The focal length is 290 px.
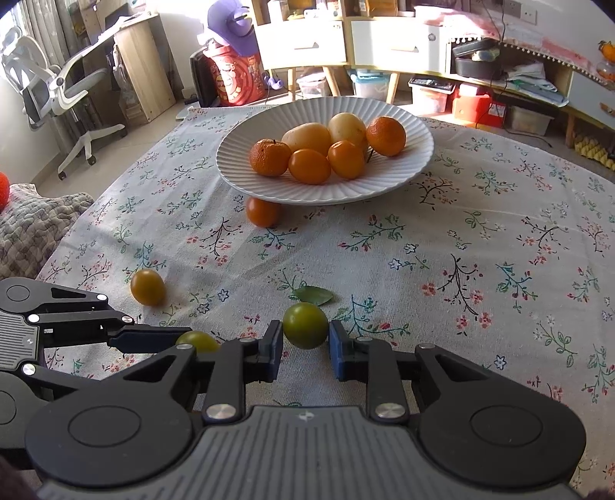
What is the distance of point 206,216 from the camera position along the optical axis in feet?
0.86

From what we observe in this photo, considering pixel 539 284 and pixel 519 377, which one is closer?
pixel 519 377

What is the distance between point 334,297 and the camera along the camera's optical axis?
19.1cm

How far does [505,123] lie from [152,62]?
2.00 metres

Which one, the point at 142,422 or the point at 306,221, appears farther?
the point at 306,221

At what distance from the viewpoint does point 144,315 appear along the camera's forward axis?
0.667 ft

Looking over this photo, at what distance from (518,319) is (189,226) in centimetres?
28.9

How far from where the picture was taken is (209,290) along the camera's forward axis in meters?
0.21

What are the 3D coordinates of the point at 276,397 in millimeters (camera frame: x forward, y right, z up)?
(156, -17, -80)

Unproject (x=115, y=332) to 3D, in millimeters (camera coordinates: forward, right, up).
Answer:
(137, -111, -41)

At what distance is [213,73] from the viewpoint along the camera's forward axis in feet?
3.82

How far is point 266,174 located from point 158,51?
1.93 m

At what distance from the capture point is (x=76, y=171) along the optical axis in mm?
1333

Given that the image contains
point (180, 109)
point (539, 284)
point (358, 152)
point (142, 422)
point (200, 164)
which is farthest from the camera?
point (180, 109)

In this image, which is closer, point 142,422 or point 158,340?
point 142,422

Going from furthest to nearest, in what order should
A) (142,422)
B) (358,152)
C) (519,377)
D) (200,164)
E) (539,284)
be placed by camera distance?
(200,164) > (358,152) > (539,284) > (519,377) > (142,422)

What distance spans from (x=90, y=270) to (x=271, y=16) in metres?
1.20

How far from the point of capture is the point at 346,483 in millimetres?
36

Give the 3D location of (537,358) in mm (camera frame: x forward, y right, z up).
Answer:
(135, 155, -64)

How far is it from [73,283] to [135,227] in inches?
3.89

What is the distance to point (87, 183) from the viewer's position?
117.4 centimetres

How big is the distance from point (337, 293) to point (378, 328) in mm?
38

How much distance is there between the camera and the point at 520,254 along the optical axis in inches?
7.32
